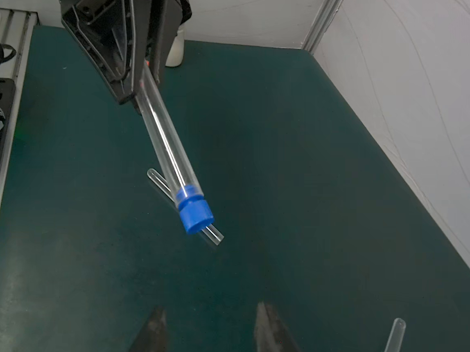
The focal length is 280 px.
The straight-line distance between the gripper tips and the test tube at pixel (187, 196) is 5 centimetres.
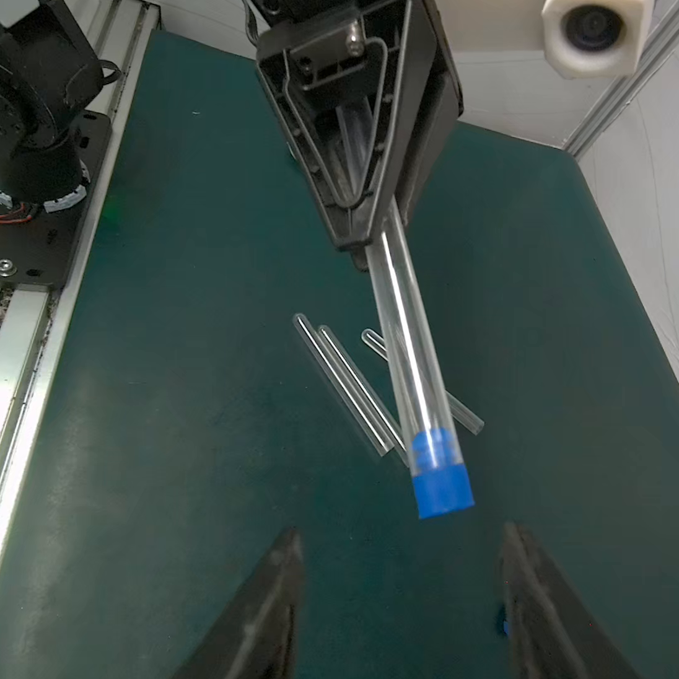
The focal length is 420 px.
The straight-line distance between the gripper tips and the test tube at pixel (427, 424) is 3 centimetres.
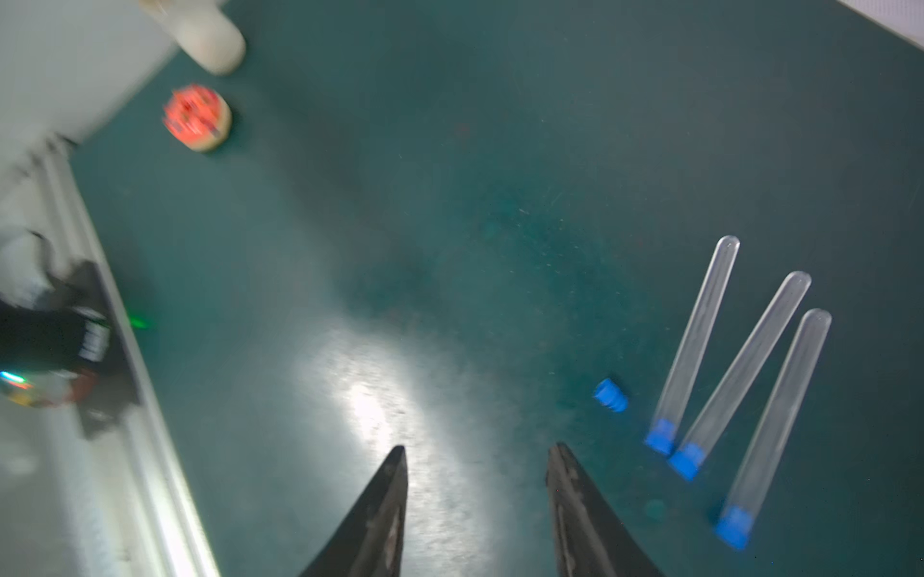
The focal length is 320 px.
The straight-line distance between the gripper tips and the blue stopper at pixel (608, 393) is 19 centimetres.
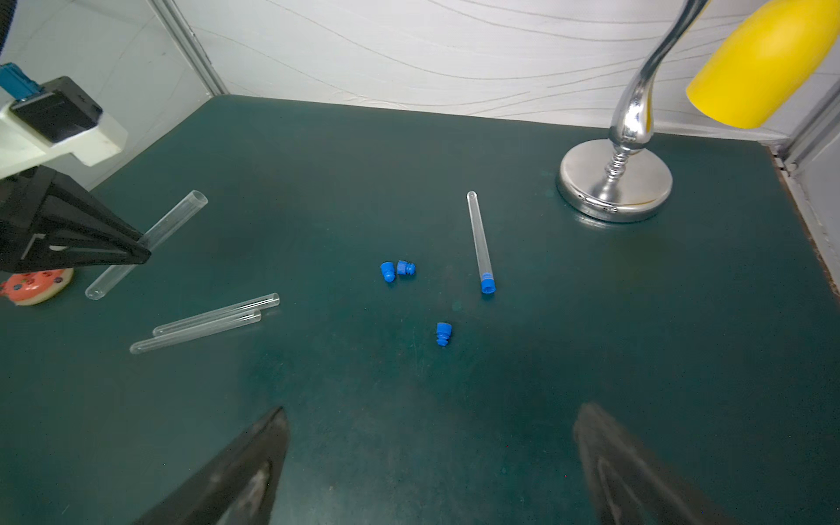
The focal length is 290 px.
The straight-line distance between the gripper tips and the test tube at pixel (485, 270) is 28 centimetres.
